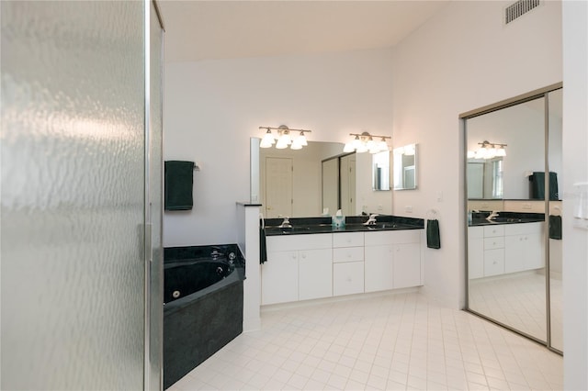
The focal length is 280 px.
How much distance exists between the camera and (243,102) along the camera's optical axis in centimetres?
321

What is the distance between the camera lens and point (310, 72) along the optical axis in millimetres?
3451

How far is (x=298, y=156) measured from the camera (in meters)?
3.44

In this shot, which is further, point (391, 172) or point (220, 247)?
point (391, 172)

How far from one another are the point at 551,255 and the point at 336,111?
2530 millimetres

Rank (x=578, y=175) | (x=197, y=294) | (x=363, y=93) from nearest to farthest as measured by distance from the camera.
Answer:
(x=578, y=175)
(x=197, y=294)
(x=363, y=93)

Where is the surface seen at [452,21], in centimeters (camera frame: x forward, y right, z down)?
(288, 162, -178)

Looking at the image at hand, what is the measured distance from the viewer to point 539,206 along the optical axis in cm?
219

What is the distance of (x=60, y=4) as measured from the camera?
0.48 m

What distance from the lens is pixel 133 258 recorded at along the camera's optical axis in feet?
2.98

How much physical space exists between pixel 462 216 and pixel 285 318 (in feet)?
6.72

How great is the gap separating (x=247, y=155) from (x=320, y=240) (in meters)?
1.25

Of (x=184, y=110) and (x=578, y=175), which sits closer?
(x=578, y=175)

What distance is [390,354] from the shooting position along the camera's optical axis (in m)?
2.04

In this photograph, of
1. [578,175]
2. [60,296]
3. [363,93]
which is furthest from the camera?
[363,93]

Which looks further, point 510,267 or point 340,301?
point 340,301

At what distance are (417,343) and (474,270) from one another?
1.11 metres

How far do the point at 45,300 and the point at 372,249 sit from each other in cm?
300

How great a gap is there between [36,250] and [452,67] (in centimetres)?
349

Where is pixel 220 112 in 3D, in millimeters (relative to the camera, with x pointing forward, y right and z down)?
(3125, -821, -923)

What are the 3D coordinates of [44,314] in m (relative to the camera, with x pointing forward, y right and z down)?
(0.45, -0.40, 0.19)

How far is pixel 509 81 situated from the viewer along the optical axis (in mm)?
2365

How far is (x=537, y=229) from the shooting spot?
2215mm
